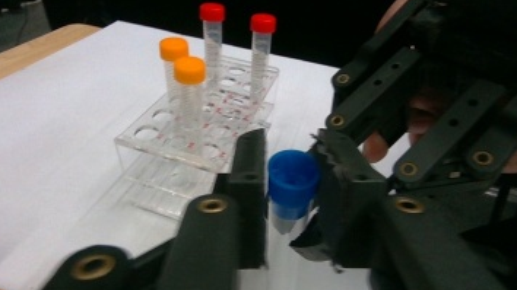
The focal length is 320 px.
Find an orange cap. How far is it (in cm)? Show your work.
Pixel: (189, 66)
Edges: (174, 70), (205, 70)
Size in pixels = 205 - 174 = 31 px
True size ≈ 2.0 cm
Depth = focal length × true size / size in pixels = 320 × 2.0 / 31 = 20.6 cm
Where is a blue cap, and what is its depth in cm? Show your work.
Pixel: (292, 163)
Edges: (294, 150), (294, 219)
Size in pixels = 219 - 150 = 69 px
True size ≈ 2.3 cm
Depth = focal length × true size / size in pixels = 320 × 2.3 / 69 = 10.7 cm
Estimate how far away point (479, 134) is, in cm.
10.9
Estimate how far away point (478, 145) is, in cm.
10.4
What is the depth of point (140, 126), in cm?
23.4
